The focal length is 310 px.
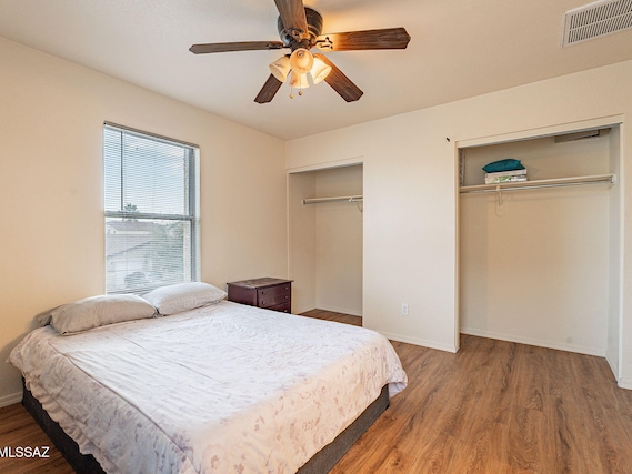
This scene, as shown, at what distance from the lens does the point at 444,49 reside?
2347mm

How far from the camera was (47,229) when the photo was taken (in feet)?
7.69

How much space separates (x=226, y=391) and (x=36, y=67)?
9.09ft

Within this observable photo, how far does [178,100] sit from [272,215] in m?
1.82

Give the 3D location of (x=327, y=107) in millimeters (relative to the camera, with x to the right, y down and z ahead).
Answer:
(117, -1411, 3387)

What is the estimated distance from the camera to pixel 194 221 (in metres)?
3.40

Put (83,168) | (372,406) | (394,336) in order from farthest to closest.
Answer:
(394,336) > (83,168) > (372,406)

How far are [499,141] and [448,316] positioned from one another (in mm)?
1874

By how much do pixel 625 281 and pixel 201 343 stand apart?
3.31 meters

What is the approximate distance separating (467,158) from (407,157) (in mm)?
869

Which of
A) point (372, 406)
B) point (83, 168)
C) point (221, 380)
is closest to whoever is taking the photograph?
point (221, 380)

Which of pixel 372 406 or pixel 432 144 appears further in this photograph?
pixel 432 144

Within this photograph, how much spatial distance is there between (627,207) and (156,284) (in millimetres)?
4175

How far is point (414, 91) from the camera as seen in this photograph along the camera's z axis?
3.05 meters

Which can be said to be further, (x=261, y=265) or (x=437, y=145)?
(x=261, y=265)

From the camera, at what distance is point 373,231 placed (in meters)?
3.88

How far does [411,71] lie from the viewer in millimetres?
2660

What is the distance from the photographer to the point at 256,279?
4.00 metres

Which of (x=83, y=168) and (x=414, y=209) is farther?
(x=414, y=209)

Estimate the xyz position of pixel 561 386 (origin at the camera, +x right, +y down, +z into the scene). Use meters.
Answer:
(2.00, 1.22, 2.60)

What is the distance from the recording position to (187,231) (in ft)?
11.0

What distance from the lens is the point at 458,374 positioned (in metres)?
2.84

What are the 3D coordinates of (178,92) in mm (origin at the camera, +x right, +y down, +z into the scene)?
(-1346, -1409, 3005)
